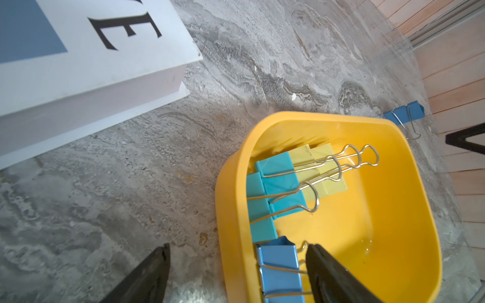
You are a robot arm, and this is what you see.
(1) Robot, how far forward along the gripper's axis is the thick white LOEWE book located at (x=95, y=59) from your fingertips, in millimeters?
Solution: Still 30 millimeters.
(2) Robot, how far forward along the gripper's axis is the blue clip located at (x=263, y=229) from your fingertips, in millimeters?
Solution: Still 29 millimeters.
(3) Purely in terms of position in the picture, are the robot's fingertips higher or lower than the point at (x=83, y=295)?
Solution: The robot's fingertips are higher in the picture.
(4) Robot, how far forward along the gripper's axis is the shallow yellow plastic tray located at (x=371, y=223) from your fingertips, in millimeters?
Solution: Still 98 millimeters.
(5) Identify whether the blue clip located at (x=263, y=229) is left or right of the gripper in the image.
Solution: I'm going with right.
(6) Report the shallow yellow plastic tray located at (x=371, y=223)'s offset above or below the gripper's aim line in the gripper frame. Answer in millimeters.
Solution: You'd move 92 millimeters down.
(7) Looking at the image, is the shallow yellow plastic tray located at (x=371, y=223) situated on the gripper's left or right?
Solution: My answer: right.
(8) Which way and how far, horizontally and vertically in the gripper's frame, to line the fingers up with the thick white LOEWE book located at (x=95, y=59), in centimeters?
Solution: Shift 7.0 centimeters to the left and 8.9 centimeters up.
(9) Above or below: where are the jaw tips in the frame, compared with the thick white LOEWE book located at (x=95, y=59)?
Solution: In the frame, the jaw tips are below the thick white LOEWE book located at (x=95, y=59).
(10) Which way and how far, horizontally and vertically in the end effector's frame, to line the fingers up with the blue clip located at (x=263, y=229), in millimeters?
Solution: To line the gripper up with the blue clip located at (x=263, y=229) in its own frame, it should move 18 millimeters to the right and 21 millimeters down.
